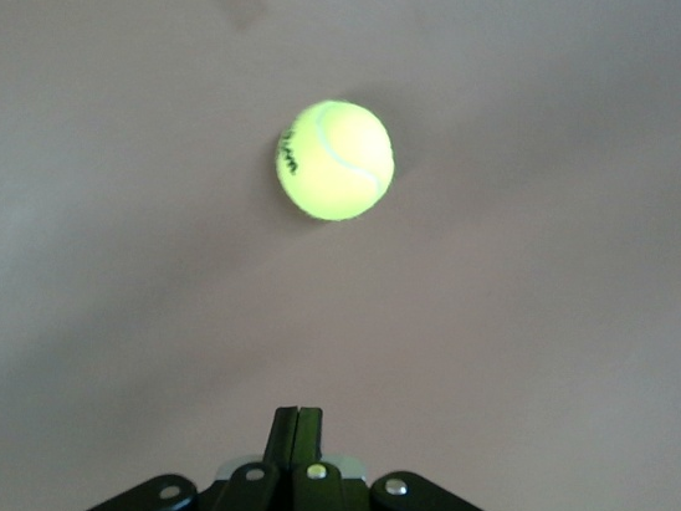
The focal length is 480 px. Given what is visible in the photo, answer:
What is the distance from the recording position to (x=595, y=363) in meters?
0.40

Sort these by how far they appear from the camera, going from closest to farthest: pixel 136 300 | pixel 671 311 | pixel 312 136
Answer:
pixel 312 136
pixel 136 300
pixel 671 311

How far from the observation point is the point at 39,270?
1.000 feet

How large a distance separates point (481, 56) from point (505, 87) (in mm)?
26

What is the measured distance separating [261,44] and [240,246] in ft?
0.42

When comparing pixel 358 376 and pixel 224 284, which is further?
pixel 358 376

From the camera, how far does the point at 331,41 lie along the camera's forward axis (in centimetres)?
29.5

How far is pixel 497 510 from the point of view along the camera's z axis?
431 mm

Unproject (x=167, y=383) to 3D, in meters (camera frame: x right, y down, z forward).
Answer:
(-0.125, 0.092, 0.342)

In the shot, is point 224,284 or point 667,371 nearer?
point 224,284

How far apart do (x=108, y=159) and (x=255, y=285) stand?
0.12 metres

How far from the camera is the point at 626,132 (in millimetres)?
344

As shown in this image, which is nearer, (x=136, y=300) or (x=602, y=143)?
(x=136, y=300)

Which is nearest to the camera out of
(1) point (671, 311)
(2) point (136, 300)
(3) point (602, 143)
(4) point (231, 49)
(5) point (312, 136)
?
(5) point (312, 136)

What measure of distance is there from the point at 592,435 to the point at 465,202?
24.9 cm

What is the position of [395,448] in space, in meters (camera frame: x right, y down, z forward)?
(0.045, 0.157, 0.392)

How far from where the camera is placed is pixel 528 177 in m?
0.34

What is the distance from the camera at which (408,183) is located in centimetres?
33.0

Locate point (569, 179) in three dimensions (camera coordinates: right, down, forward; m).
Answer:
(0.164, -0.054, 0.348)

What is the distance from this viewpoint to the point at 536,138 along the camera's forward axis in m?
0.34

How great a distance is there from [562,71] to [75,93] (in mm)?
310

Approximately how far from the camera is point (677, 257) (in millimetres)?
382

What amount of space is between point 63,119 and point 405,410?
0.32m
